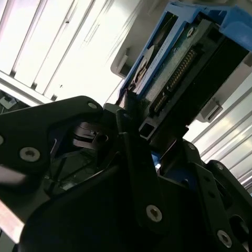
the point at x=180, y=229 range from camera - 72 mm
deeper of the point at x=98, y=133 and the point at x=88, y=78 - The point at x=88, y=78
Euclidean the disk @ x=187, y=69–the point at x=98, y=133 - 57 mm
the point at x=217, y=50 distance from the point at x=49, y=108 - 83 mm
the disk @ x=187, y=69 or the point at x=221, y=95 farther away - The point at x=221, y=95
distant one of the point at x=217, y=50, the point at x=163, y=29 - The point at x=163, y=29
